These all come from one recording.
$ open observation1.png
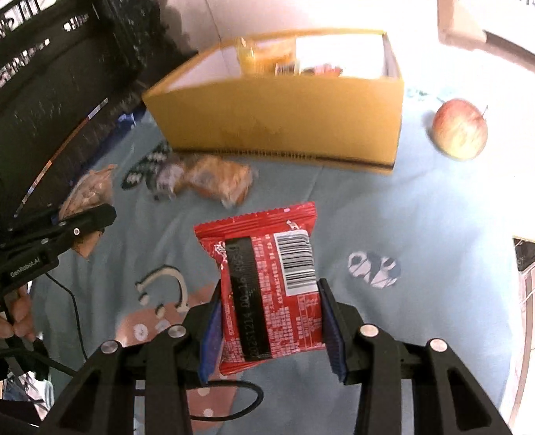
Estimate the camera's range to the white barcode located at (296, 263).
105 mm

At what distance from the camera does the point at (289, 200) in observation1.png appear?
265 mm

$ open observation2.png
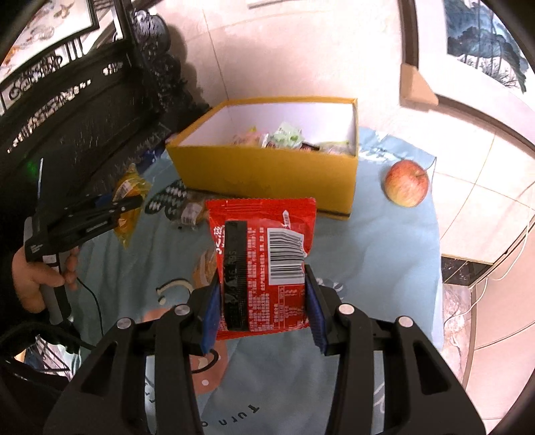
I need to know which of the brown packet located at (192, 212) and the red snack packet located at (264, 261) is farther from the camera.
the brown packet

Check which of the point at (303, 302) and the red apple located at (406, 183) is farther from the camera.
the red apple located at (406, 183)

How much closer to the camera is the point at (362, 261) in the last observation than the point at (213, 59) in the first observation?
129 mm

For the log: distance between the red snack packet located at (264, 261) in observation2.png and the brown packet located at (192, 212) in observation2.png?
276 mm

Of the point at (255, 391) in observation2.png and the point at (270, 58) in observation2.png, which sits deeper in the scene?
the point at (270, 58) in observation2.png

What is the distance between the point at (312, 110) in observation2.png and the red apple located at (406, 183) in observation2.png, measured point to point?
257 mm

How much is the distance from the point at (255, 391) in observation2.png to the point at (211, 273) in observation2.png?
159 mm

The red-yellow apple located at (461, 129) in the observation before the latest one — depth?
196 mm

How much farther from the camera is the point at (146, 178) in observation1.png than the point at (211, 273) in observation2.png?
121 mm

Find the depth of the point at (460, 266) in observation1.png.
168 mm

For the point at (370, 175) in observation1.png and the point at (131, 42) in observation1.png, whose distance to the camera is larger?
the point at (131, 42) in observation1.png

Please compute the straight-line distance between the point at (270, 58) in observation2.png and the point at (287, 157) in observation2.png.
352 mm

